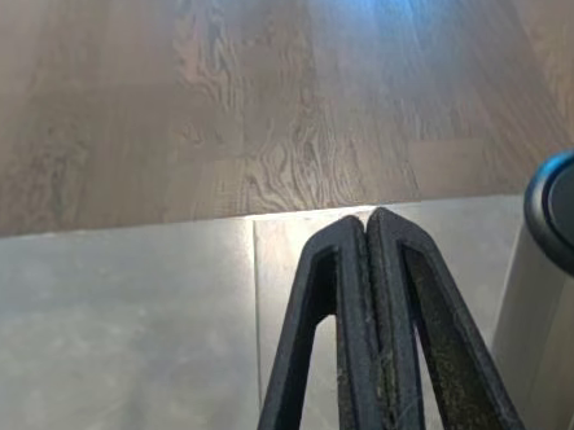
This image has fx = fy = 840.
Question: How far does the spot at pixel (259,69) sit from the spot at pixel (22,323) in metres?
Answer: 0.62

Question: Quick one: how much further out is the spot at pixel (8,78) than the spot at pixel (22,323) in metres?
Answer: 0.39

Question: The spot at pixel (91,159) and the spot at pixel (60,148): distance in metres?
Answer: 0.06

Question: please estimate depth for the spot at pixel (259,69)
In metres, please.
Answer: 1.47

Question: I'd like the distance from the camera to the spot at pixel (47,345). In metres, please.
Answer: 1.08

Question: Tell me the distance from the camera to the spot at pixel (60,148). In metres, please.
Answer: 1.35

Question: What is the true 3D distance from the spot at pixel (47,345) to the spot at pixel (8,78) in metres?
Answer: 0.62

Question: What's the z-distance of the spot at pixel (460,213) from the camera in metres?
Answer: 1.19

